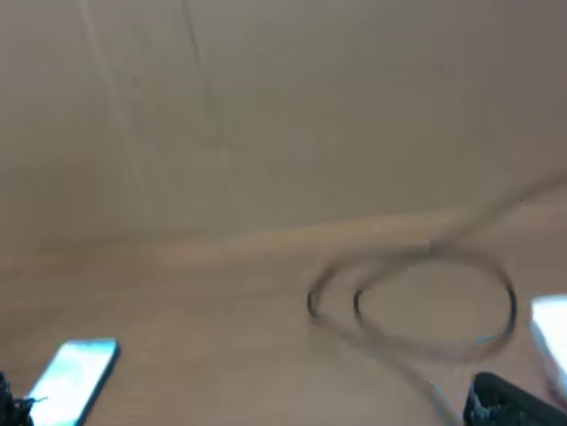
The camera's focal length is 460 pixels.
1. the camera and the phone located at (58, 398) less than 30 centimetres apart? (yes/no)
no
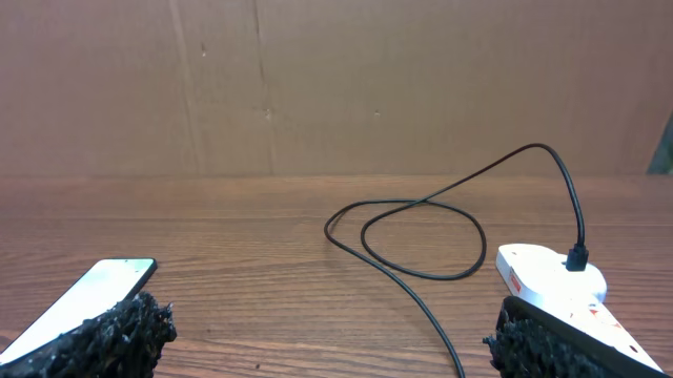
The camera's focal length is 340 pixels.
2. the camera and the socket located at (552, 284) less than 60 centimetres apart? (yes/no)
yes
